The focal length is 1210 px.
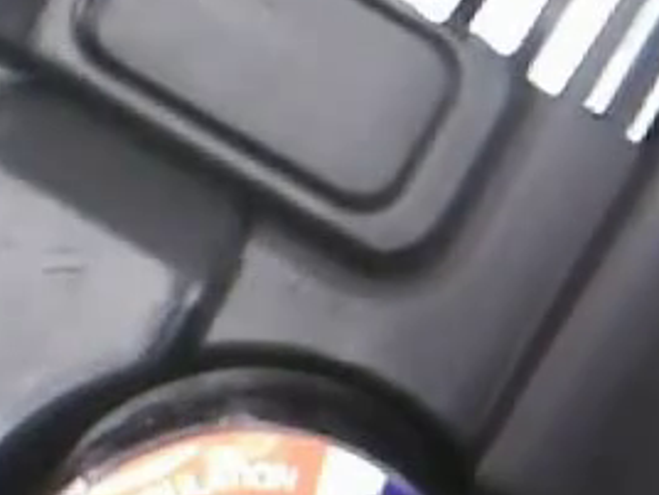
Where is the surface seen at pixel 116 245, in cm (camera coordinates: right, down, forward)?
(-2.3, 0.0, 13.2)

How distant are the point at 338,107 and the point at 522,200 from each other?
0.080 feet

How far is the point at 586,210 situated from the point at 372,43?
0.031 metres

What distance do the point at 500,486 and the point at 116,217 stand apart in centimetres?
5.0

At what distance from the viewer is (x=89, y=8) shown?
14.4 cm

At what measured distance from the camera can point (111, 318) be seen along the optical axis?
0.432 ft

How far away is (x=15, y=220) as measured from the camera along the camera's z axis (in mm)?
133

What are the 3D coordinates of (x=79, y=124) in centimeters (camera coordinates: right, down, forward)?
(-2.8, -1.4, 13.9)

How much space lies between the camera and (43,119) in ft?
0.452

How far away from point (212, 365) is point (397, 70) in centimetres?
4.0

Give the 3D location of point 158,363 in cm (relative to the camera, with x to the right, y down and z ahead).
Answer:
(-1.8, 1.3, 13.2)

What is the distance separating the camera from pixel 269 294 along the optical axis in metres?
0.136

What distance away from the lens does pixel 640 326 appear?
123 millimetres

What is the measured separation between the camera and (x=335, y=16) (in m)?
0.141

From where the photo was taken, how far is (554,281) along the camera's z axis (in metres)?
0.132

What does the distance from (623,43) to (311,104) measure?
0.036 metres

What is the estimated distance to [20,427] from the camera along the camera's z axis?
0.435 ft
